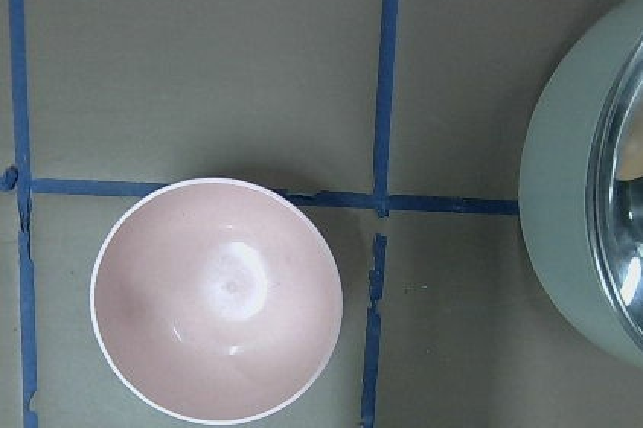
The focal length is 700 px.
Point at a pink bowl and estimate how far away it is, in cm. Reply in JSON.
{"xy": [217, 302], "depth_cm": 47.5}
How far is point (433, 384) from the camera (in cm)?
49.7
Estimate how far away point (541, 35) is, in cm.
45.2
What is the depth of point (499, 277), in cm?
48.2
